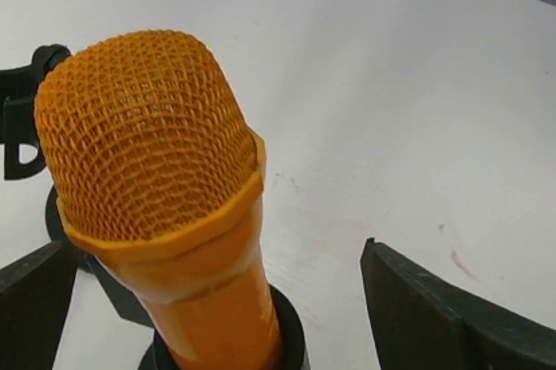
Along the gripper's forward direction, how far do the fingertips have left to the black clip at [16, 83] (inches)? Reply in plain English.
5.1 inches in the pointing direction.
Give the horizontal offset in the image from the fingertips to the black clip at [16, 83]. In inches, please. Reply in plain English.
Probably 4.2 inches left.
is the microphone at [153, 153] left of the jaws
Write 1 for yes and 0 for no.
1
